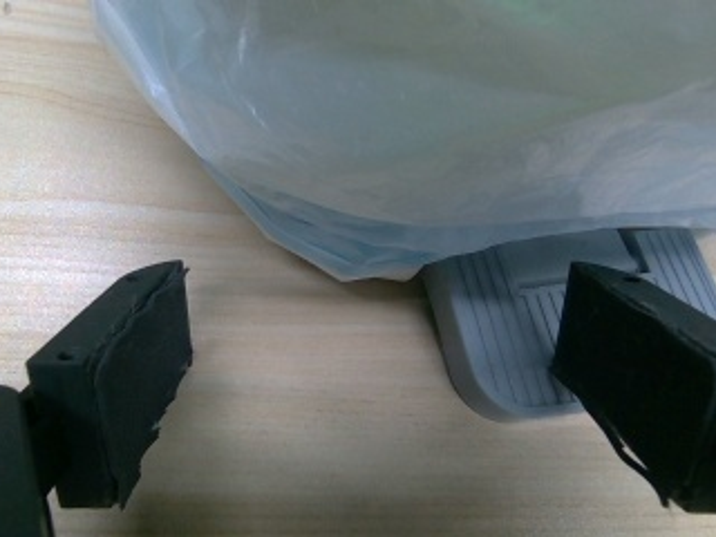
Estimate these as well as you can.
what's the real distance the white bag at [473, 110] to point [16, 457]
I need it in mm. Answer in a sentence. The Euclidean distance from the white bag at [473, 110] to point [16, 457] measures 58 mm.
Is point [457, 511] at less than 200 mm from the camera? Yes
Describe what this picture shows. A translucent, pale plastic bag and a gray ridged plastic object with rounded corners sit on a light wood-grain surface, with two black gripper fingers in the foreground.
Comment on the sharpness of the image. Somewhat soft and grainy
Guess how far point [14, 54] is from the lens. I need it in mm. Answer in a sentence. In camera coordinates, point [14, 54] has a depth of 133 mm.
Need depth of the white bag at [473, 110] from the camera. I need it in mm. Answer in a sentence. Measured from the camera, the white bag at [473, 110] is 55 mm away.
